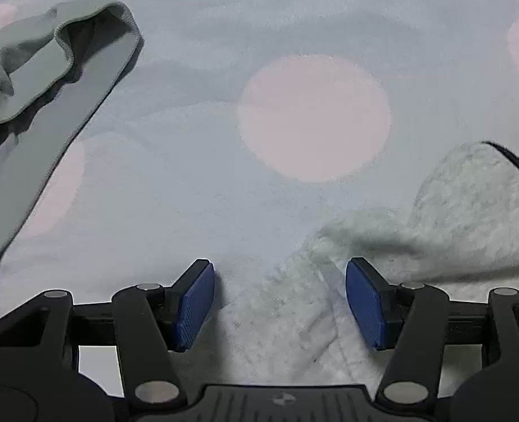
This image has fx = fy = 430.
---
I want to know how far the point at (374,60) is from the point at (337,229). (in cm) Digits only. 8.6
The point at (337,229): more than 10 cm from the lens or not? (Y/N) Y
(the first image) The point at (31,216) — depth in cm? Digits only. 17.9
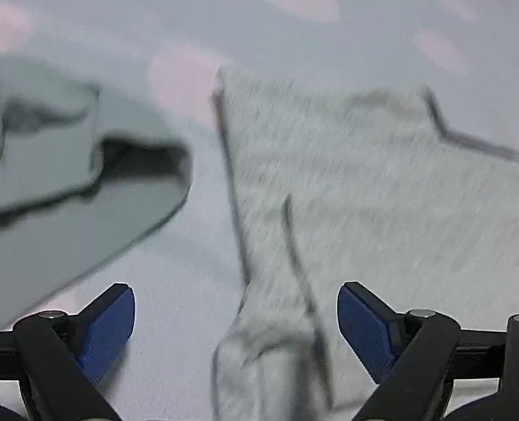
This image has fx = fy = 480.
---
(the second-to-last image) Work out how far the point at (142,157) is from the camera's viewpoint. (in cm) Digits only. 18.0
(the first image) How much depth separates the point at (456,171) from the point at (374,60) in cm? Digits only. 3.4
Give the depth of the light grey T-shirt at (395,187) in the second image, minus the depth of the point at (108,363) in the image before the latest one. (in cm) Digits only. 11.1
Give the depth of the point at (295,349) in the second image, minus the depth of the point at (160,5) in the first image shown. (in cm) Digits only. -4.5
